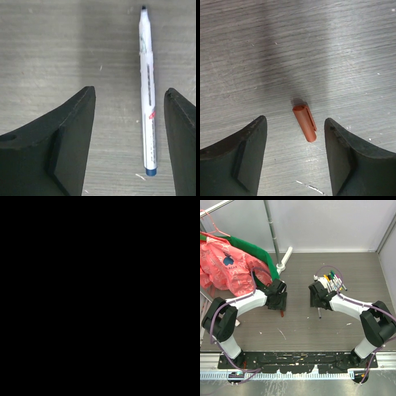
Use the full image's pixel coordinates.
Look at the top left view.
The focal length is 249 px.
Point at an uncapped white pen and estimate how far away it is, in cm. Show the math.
Pixel: (148, 95)
Opposite edges: (144, 6), (151, 175)
Span in pixels = sqrt((151 - 144)^2 + (175 - 6)^2) = 169 px
Physical span: about 13.4 cm
Distance = focal length * physical span / span in pixels = 249 * 13.4 / 169 = 19.7 cm
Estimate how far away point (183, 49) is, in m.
0.182
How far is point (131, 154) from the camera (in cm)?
20.2
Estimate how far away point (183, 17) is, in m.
0.177
